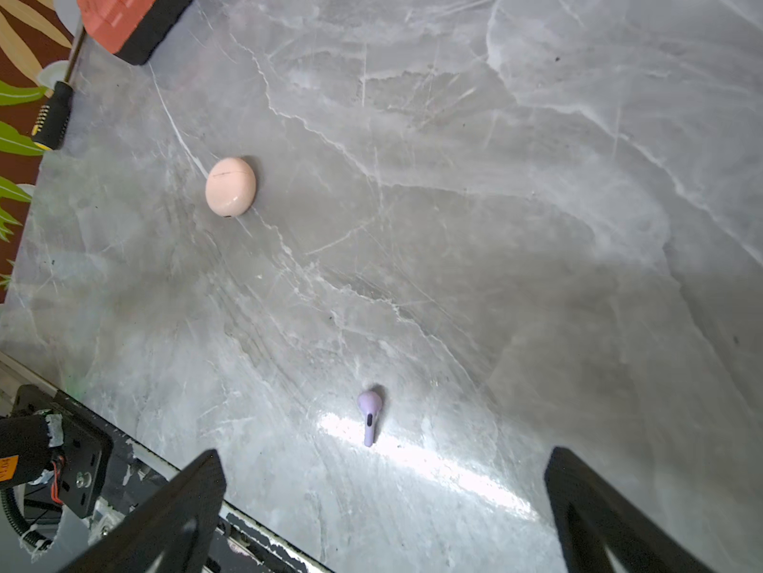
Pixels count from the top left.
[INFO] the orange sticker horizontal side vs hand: Left.
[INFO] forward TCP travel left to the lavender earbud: 9.1cm.
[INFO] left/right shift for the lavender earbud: Left: 0.7cm.
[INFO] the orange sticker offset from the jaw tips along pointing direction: 13.6cm.
